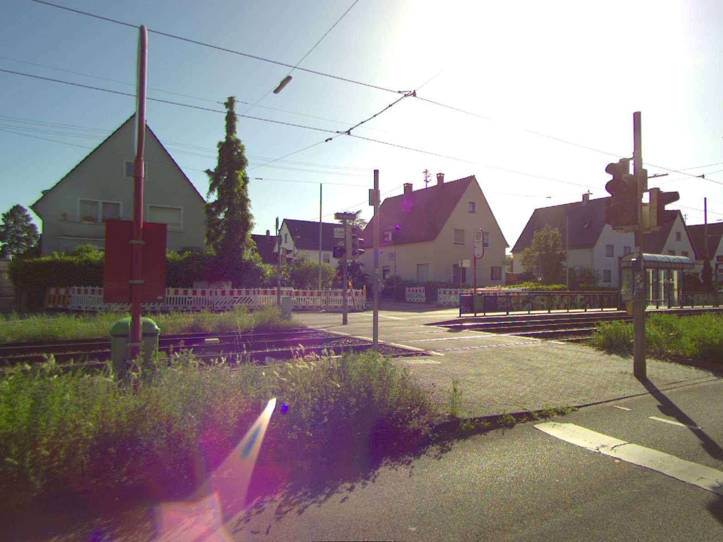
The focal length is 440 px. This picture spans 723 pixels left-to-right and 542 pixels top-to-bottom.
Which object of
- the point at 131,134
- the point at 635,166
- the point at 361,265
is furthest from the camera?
the point at 361,265

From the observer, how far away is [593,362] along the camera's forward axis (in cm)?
770

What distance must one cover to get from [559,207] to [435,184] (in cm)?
2300

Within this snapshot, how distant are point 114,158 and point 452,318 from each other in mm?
22131

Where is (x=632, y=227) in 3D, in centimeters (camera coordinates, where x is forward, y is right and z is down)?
(707, 431, -66)

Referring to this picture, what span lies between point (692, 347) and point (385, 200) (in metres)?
43.6

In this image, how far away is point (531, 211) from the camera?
61.4 meters

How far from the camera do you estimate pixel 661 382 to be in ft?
21.1

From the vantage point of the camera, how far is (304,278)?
2723 centimetres

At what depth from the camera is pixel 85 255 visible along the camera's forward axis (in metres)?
20.1

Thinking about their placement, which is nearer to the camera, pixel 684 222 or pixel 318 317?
pixel 318 317

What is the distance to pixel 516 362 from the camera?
24.4 ft

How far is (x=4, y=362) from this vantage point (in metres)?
7.74

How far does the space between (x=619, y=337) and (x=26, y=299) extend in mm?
22206

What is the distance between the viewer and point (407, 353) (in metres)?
7.71

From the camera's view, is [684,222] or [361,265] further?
[684,222]

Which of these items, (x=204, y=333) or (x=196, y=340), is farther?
(x=204, y=333)

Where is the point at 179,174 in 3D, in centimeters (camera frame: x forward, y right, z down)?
(2808, -1145, -583)

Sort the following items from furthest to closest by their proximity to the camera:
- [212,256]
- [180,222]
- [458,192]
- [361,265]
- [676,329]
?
1. [361,265]
2. [458,192]
3. [180,222]
4. [212,256]
5. [676,329]

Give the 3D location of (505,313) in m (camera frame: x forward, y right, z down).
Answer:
(17.29, 5.60, 1.58)

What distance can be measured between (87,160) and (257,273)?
11971mm

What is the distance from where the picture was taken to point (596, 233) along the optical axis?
50.1 meters

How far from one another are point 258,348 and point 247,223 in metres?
15.6
